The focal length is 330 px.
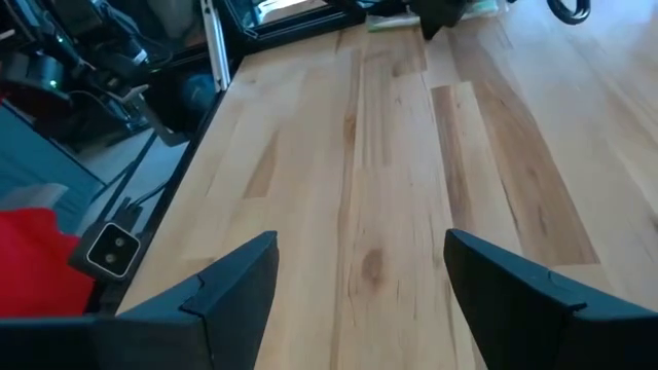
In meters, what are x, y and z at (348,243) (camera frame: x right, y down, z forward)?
(0.010, 0.050, 0.286)

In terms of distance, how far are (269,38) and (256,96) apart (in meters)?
0.15

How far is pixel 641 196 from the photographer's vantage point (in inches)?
9.23

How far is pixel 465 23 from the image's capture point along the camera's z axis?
45.1cm

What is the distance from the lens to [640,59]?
317 mm

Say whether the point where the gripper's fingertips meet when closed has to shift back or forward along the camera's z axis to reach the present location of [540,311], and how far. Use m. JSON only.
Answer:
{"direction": "back", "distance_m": 0.045}

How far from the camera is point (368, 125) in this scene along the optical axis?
0.38 meters

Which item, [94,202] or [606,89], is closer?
[606,89]

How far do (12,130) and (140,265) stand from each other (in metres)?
2.03

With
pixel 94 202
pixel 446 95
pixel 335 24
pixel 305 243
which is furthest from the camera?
pixel 94 202

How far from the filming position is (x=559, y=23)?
0.39 m

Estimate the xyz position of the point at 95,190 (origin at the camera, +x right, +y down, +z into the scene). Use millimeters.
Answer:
(-1485, 35, 2032)

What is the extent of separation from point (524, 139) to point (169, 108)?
117.0cm

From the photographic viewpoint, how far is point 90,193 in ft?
6.54

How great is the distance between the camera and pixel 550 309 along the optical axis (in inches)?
2.44

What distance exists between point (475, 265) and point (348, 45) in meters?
0.49

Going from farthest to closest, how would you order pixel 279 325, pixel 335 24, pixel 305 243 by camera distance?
pixel 335 24 > pixel 305 243 > pixel 279 325

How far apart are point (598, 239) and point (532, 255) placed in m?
0.04

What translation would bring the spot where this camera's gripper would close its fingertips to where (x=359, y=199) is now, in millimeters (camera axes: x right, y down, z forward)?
(11, -5, 203)

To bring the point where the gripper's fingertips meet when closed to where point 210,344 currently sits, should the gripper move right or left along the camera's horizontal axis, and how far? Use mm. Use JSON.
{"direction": "left", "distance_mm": 33}

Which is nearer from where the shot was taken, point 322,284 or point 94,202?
point 322,284

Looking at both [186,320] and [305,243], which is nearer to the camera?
[186,320]

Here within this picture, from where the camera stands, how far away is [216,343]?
62mm

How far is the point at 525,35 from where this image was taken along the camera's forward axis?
1.293 feet

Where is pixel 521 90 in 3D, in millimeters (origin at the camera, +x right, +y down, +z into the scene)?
(190, -96, 338)

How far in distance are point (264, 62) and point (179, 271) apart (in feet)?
1.26

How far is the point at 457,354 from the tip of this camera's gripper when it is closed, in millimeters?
148
